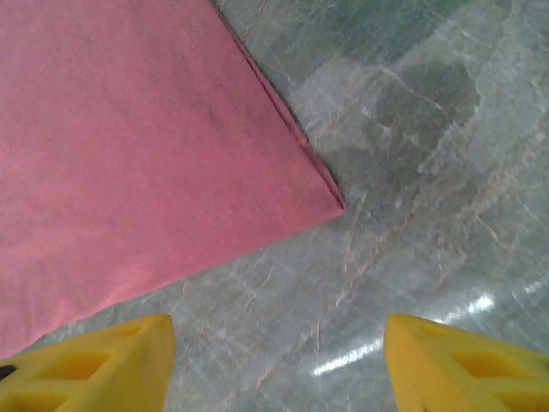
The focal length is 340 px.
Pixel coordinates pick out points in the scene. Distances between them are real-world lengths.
The point at [156, 266] and the point at [105, 196] are 4.7 cm apart.
Measured in 3D, the distance from the point at [171, 139] to the point at [270, 215] is 5.9 cm.
The depth of the point at [156, 266] is 18.3 cm.
The z-distance from the camera to the point at [270, 215] is 14.8 cm.
Measured from the camera, the point at [176, 276] is 17.9 cm away.
From the lens, the point at [470, 167] is about 11.5 cm away.
